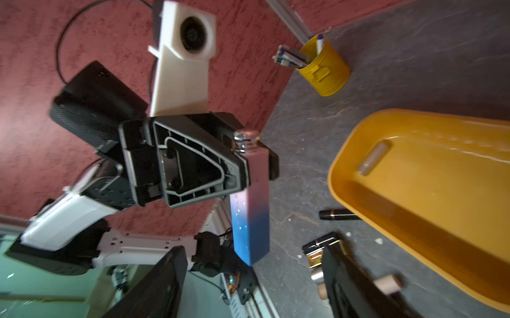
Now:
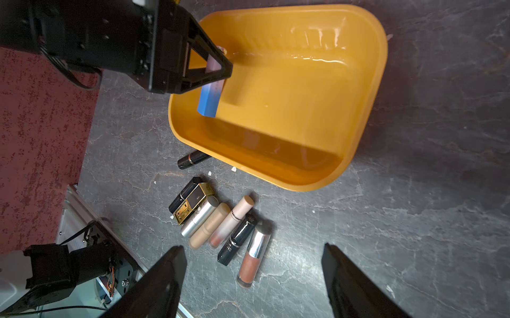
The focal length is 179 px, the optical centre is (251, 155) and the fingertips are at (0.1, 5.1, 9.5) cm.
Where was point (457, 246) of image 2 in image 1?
out of view
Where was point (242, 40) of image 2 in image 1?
[405, 129]
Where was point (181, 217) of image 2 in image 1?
[313, 261]
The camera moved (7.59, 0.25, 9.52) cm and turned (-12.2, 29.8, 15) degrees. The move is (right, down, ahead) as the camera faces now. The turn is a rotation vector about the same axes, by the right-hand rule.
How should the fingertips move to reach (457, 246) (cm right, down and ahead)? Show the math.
Same point in image 1: out of view, so can't triangulate
Estimated depth ~ 16.1 cm
Right of the camera ~ 18.6 cm
Down from the camera ~ 7.7 cm
From the fingertips = (right, down, depth) - fingertips = (18.6, 7.7, 16.1) - (0.1, 5.1, 9.5) = (18.5, 2.6, 6.6) cm
Would the fingertips close on that exact spot? no
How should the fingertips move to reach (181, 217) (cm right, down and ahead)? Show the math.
Same point in image 1: (313, 261)
Lens distortion: small
With the camera's turn undone = (313, 261) rotated by (12.2, -29.8, -15) degrees = (234, 205)
Shift in x = 234 - 181 = 53 px
Pixels from centre = 234 - 251 = -17 px
Depth = (focal length * move right - pixels from centre * move ahead) / shift = (179 * 7.59 - (-17) * 9.52) / 53 = (1358.61 - (-161.84)) / 53 = 1520.45 / 53 = 28.7 cm
Right of the camera ~ -11.2 cm
Down from the camera ~ 9.3 cm
From the fingertips = (right, down, depth) - fingertips = (-11.2, 9.3, 28.7) - (0.1, 5.1, 9.5) = (-11.3, 4.2, 19.2) cm
Would the fingertips close on that exact spot? no
